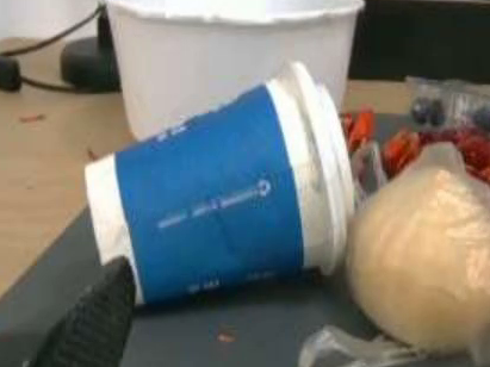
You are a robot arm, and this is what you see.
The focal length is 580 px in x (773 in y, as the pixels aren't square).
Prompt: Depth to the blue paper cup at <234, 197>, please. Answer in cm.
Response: 27.9 cm

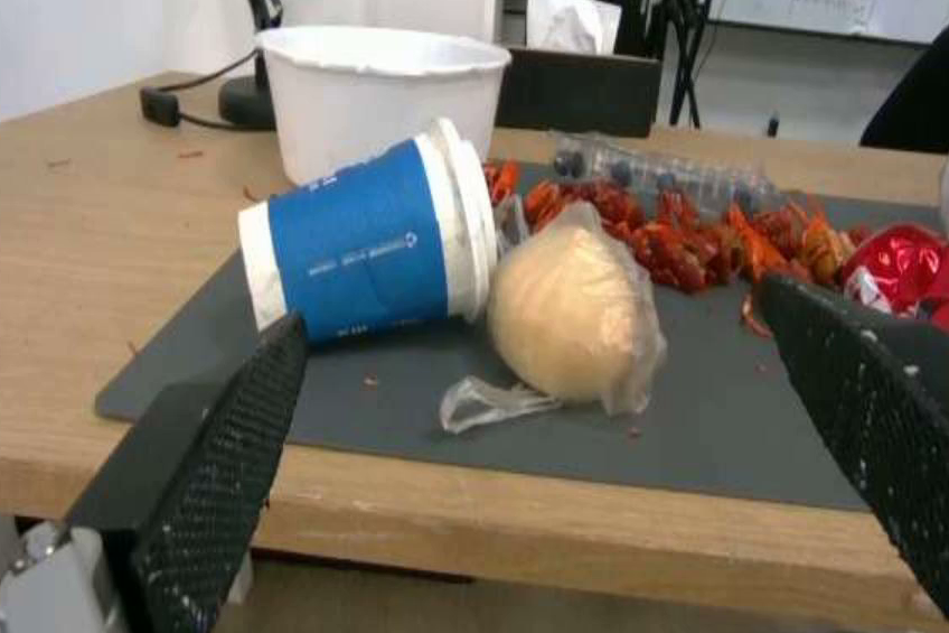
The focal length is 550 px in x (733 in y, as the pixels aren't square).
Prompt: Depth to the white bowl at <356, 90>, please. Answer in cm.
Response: 40.5 cm

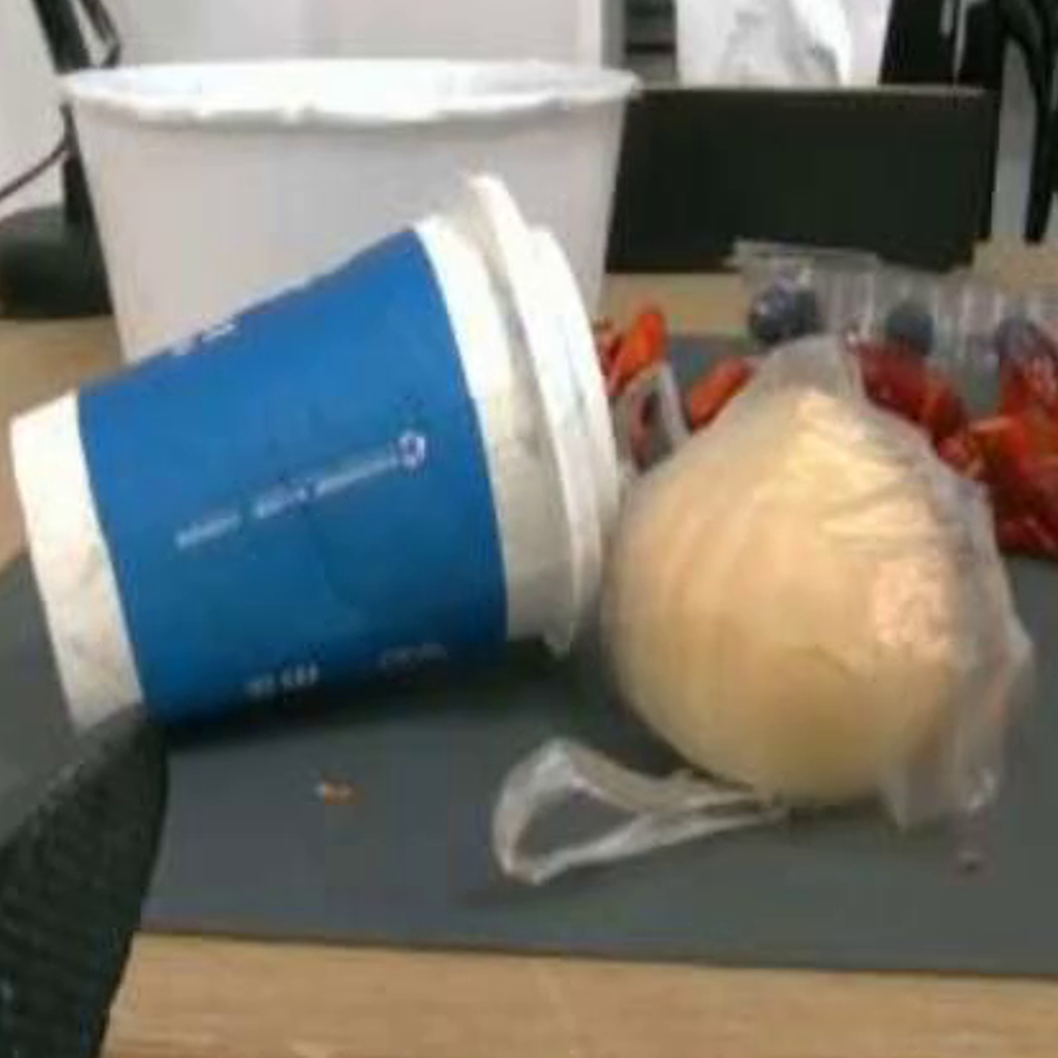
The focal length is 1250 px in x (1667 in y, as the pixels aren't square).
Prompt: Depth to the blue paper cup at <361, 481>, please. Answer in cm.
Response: 26.6 cm

